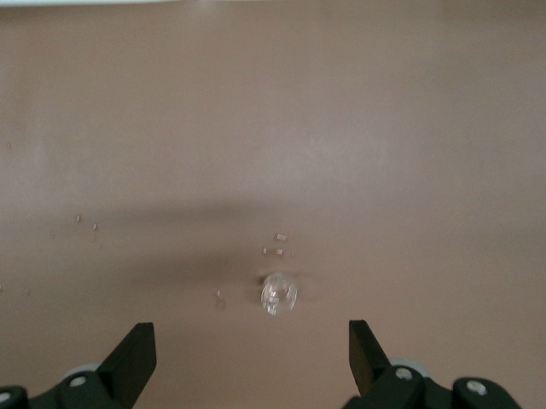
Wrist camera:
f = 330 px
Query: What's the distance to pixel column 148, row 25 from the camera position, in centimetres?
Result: Maybe 49.7 centimetres.
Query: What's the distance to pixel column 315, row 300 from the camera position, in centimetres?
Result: Maybe 53.8 centimetres.
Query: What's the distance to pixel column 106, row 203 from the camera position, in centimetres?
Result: Maybe 51.6 centimetres.
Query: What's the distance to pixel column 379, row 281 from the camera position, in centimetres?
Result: Maybe 53.9 centimetres.
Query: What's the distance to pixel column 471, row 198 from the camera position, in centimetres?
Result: Maybe 53.1 centimetres.
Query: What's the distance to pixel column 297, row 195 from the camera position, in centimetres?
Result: Maybe 52.4 centimetres.
